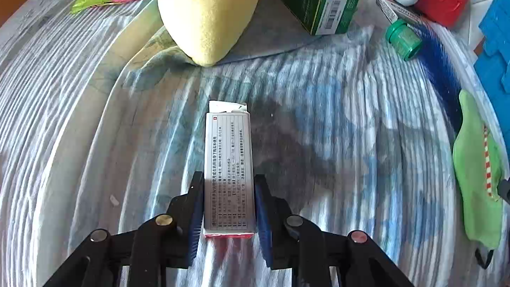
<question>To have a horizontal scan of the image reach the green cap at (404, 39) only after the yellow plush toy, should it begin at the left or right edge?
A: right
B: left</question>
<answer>B</answer>
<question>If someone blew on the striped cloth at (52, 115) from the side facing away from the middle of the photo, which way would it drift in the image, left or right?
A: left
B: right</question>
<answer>B</answer>
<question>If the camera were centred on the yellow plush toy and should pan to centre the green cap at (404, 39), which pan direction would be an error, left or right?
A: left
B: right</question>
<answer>A</answer>
